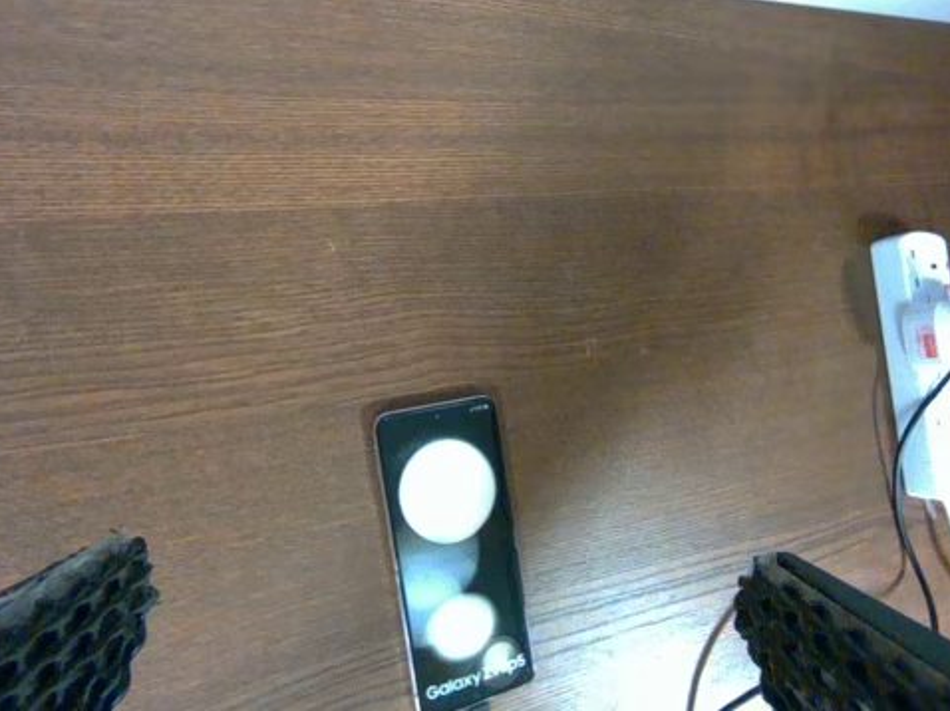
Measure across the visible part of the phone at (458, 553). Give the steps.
Real size ≈ 6.8 cm
Edges: (397, 563), (515, 545)
Apparent size = sqrt((515 - 397)^2 + (563 - 545)^2) = 119 px
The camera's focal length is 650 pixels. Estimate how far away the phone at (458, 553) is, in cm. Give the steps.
Depth = focal length * real size / apparent size = 650 * 6.8 / 119 = 37.1 cm
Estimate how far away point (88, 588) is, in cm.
8.0
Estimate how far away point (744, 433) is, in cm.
44.5
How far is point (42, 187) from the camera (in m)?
0.296
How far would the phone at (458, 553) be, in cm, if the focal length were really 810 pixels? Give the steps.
Depth = focal length * real size / apparent size = 810 * 6.8 / 119 = 46.3 cm
